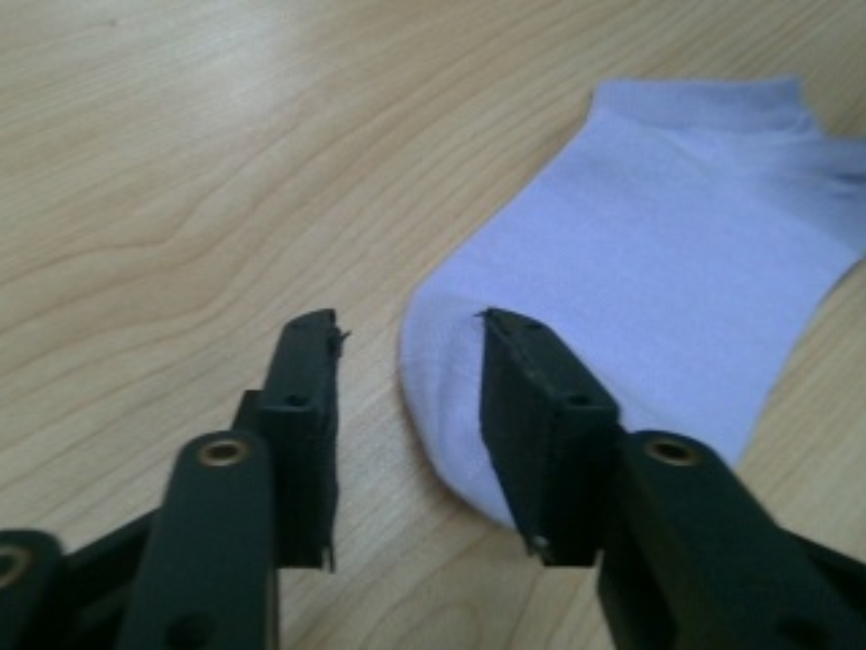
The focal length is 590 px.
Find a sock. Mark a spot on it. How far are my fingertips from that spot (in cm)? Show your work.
Where the fingertips would meet: pixel (399, 364), depth ≈ 11.4 cm
Sock: pixel (672, 245), depth ≈ 16.6 cm
Ahead = object depth - fingertip depth = 16.6 - 11.4 = 5.2 cm
Right of the fingertips ≈ 8.2 cm
Down from the fingertips ≈ -3.0 cm
Distance = sqrt(ahead^2 + right^2 + down^2) = sqrt(5.2^2 + 8.2^2 + (-3.0)^2) = 10.2 cm
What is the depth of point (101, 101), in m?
0.186
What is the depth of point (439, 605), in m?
0.117
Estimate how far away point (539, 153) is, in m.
0.184
